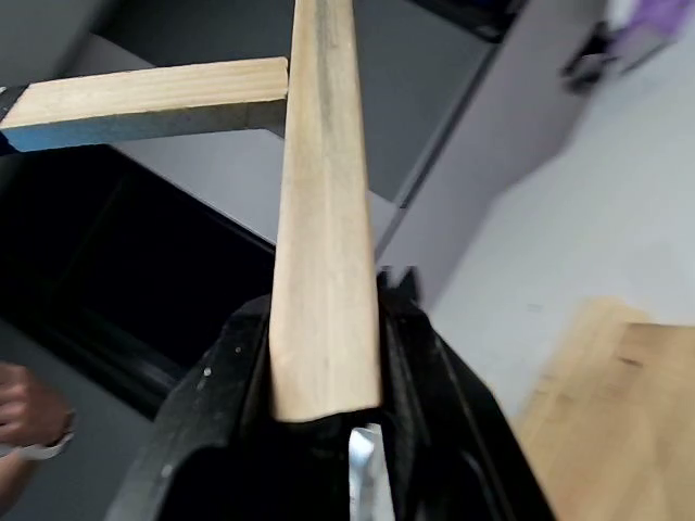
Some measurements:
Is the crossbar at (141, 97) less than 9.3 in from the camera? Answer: yep
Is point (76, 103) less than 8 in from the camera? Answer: yep
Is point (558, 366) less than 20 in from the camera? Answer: yep
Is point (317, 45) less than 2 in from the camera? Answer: nope
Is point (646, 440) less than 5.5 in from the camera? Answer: nope
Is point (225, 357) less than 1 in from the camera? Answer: nope
